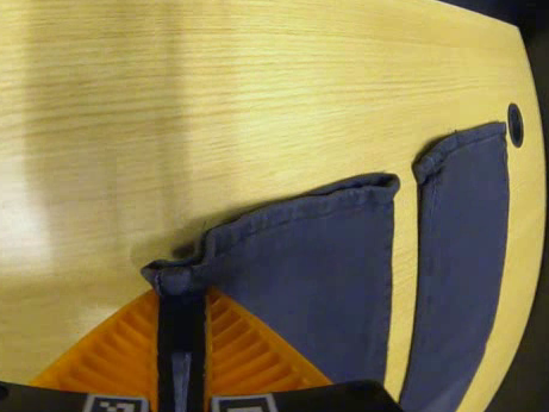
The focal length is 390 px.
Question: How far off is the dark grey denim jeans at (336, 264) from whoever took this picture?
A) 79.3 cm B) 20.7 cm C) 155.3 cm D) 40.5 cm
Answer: B

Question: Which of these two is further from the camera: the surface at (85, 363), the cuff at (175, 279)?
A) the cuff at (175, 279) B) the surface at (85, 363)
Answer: A

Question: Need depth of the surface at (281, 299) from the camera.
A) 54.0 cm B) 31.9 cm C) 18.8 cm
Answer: C

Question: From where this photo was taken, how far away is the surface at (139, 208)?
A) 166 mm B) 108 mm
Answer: A

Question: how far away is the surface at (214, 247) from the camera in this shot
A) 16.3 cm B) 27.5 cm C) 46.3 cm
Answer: A

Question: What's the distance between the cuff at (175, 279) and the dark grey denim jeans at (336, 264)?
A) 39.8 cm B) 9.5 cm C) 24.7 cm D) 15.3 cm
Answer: B

